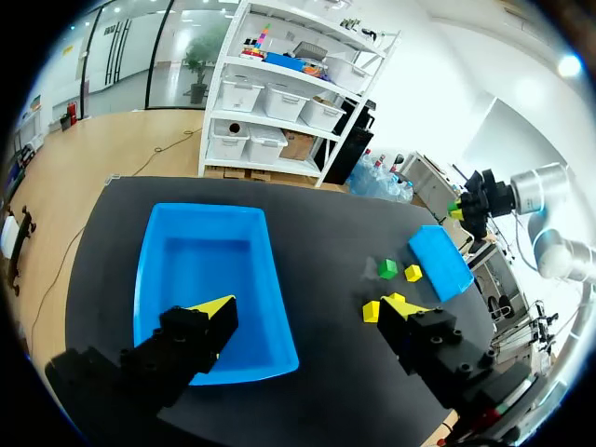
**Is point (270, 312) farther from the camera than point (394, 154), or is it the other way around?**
point (394, 154)

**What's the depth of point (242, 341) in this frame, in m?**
0.217 m

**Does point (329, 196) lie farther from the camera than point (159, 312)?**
yes

